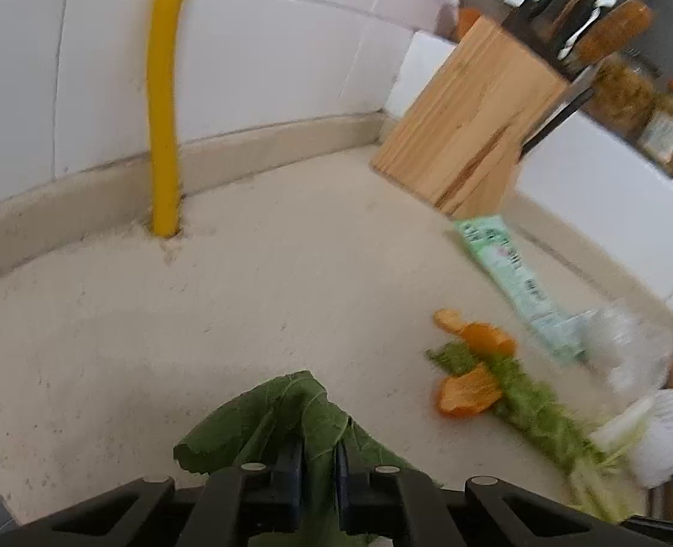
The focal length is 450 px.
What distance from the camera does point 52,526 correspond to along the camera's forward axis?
0.194ft

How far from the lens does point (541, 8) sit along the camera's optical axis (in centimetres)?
36.4

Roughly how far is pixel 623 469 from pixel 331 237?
29.7 cm

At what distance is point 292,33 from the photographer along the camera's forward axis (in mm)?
358

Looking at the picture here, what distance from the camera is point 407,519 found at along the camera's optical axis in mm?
72

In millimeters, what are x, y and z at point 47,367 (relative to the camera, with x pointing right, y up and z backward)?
(-147, -43, -190)

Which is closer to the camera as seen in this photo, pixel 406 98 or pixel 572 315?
pixel 572 315

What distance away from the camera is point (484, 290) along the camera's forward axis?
1.261ft

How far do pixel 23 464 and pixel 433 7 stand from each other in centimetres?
63.7

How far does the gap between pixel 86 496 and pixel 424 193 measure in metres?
0.434

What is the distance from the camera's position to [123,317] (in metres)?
0.232

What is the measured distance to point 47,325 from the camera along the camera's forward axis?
0.209 metres

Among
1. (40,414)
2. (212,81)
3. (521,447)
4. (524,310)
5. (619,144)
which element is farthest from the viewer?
(619,144)

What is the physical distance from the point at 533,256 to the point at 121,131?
1.453 ft

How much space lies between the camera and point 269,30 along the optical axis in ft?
1.094

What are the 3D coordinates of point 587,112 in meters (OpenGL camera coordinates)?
(0.317, 0.216, -0.480)

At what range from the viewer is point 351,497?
0.299ft

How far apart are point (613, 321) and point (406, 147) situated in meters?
0.281

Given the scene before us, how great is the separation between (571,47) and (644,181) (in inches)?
7.98

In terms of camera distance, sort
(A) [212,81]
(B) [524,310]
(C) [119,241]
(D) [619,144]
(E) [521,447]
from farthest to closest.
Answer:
(D) [619,144] → (B) [524,310] → (A) [212,81] → (C) [119,241] → (E) [521,447]

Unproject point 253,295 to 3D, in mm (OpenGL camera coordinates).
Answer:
(-53, -14, -281)

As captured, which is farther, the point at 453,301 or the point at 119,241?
the point at 453,301

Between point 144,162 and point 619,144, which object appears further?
point 619,144
